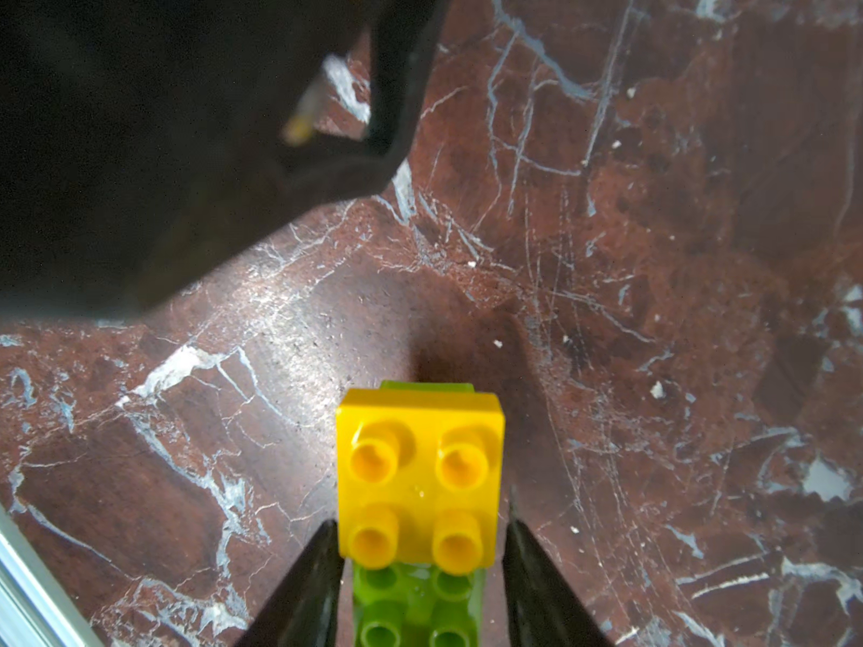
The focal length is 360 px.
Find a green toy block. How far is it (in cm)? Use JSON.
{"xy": [415, 605], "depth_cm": 8.2}
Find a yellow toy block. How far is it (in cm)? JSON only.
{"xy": [418, 441], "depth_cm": 7.6}
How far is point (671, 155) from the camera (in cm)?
12.6
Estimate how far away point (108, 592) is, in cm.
17.8
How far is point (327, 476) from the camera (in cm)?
15.8
